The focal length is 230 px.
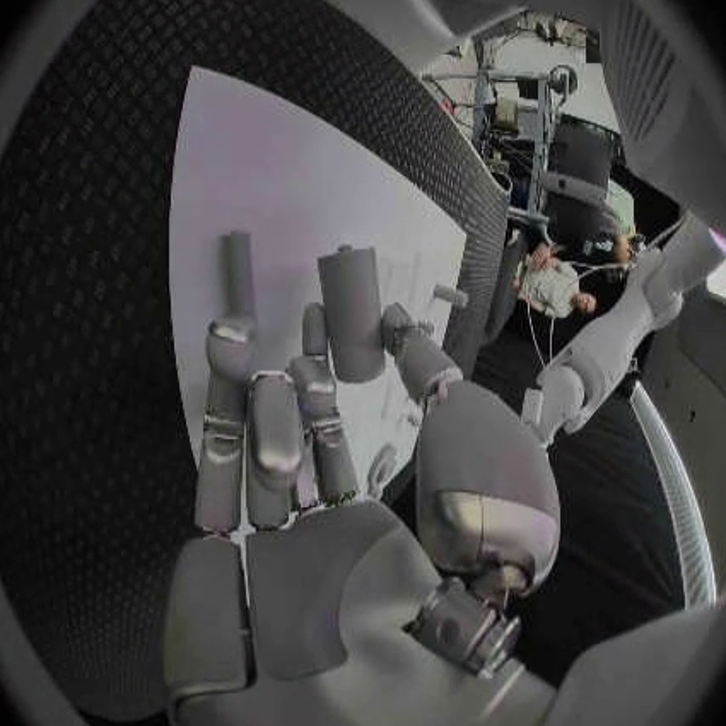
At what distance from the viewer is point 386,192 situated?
6.84 inches

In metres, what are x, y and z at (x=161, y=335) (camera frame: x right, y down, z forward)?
(-0.103, -0.012, 0.090)

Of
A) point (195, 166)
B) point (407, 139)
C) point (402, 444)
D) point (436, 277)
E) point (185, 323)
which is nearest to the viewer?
point (195, 166)

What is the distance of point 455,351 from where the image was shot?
0.486 m

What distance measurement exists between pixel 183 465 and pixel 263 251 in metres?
0.120

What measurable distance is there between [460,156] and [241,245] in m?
0.316

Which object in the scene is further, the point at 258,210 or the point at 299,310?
the point at 299,310

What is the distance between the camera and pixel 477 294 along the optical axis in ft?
1.650

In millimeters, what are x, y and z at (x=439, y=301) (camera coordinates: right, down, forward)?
(113, -73, 321)

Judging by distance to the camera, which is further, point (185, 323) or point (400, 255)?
point (400, 255)

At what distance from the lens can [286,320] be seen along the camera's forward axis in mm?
144

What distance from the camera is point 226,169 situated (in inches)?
3.42

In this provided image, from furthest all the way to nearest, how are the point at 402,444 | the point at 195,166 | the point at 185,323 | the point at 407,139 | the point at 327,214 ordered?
the point at 402,444 > the point at 407,139 > the point at 327,214 > the point at 185,323 > the point at 195,166

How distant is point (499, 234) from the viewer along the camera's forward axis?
1.752ft

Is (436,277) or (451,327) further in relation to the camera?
(451,327)

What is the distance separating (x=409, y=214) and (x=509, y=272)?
1428 millimetres

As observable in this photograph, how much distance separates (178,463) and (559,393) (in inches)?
19.31

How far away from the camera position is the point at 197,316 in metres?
0.100

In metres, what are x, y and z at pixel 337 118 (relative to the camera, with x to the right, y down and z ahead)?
(-0.017, -0.131, 0.119)

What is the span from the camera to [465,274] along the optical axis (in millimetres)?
392

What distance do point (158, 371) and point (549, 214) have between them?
1.558 m

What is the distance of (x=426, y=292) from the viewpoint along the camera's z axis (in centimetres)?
27.4

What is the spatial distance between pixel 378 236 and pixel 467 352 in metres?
0.497
